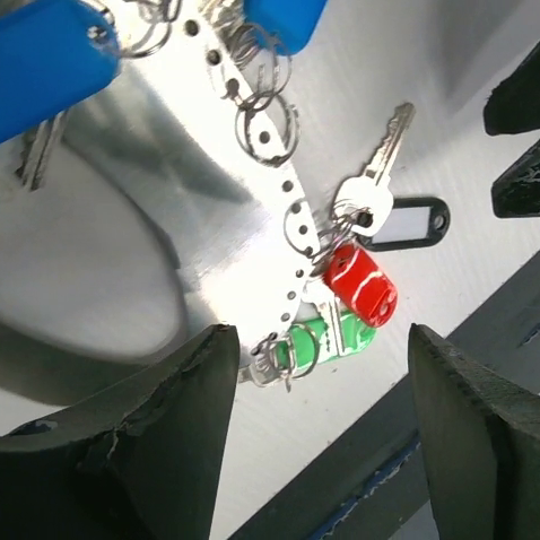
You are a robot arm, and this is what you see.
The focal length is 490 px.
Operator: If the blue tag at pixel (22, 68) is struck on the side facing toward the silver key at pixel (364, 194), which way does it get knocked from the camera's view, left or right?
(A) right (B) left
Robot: (B)
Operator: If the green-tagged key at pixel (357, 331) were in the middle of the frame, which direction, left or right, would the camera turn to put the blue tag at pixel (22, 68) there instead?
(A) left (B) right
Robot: (A)
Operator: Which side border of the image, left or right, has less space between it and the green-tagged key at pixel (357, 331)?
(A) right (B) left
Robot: (A)
